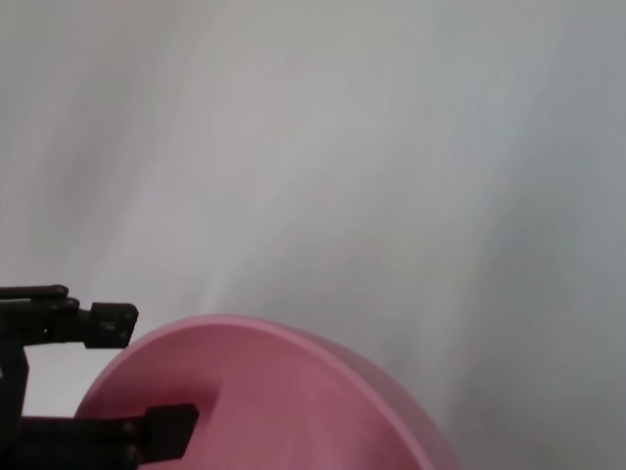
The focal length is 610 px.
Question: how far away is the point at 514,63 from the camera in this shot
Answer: 32.1 centimeters

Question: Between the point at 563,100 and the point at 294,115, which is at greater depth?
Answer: The point at 294,115

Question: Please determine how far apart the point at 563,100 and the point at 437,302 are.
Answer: 11.9 centimeters

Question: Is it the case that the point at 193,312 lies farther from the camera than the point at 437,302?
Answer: Yes

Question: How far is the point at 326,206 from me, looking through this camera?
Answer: 33.7 centimeters

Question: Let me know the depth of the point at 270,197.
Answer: 35.3 centimeters

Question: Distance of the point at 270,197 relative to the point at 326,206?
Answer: 3.6 centimeters

